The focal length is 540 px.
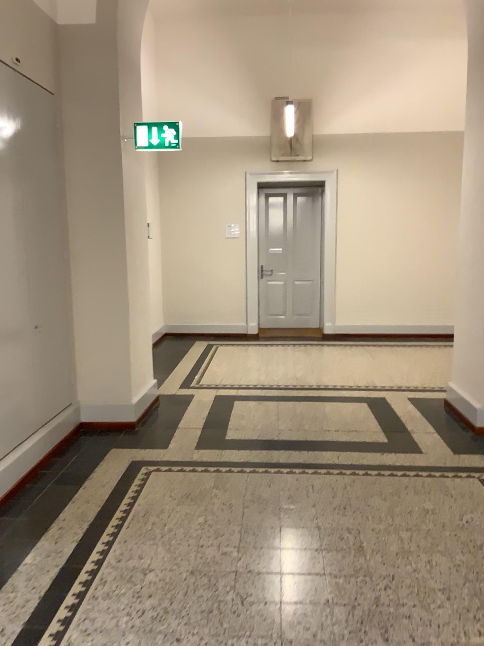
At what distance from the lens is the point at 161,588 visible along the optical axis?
91.1 inches

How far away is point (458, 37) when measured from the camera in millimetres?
4895

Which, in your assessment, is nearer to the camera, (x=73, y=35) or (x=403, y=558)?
(x=403, y=558)

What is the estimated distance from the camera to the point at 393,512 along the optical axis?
2.94 metres

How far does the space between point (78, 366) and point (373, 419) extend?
94.8 inches

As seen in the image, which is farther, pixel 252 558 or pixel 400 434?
pixel 400 434

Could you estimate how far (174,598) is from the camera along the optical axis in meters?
2.25

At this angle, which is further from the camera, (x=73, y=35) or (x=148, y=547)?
(x=73, y=35)

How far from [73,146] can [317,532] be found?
10.2 ft

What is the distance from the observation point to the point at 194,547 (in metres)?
2.62

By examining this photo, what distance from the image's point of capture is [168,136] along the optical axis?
4.07 meters

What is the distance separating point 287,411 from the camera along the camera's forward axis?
4.62 metres

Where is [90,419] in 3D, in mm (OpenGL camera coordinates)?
(-1201, -771, -4254)

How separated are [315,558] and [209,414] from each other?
2.15m

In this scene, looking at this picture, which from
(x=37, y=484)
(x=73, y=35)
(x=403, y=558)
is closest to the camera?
(x=403, y=558)

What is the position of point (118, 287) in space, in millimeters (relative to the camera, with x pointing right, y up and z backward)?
(-982, 263, -4254)

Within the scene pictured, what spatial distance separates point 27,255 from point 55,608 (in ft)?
6.76

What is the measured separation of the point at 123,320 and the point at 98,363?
391 millimetres

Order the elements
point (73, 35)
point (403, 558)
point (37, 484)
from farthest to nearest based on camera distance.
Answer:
point (73, 35), point (37, 484), point (403, 558)

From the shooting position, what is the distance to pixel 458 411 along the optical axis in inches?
178

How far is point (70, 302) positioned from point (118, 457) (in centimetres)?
123

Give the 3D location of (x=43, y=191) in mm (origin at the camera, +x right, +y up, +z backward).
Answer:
(-1346, 869, -3627)

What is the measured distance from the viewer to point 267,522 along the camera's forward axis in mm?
2857
